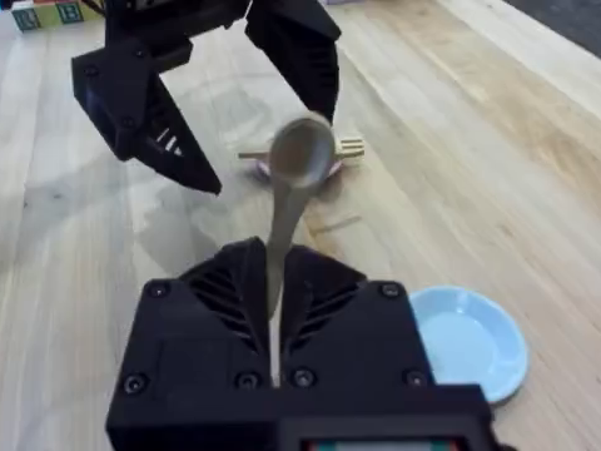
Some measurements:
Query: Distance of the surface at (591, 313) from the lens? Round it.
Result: In this image, the depth of the surface at (591, 313) is roughly 32 cm.
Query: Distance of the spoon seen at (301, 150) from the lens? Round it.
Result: In this image, the depth of the spoon seen at (301, 150) is roughly 17 cm.
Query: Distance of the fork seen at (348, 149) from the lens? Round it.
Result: In this image, the depth of the fork seen at (348, 149) is roughly 41 cm.
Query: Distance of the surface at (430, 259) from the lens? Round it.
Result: In this image, the depth of the surface at (430, 259) is roughly 35 cm.
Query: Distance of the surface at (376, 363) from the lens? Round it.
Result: In this image, the depth of the surface at (376, 363) is roughly 12 cm.
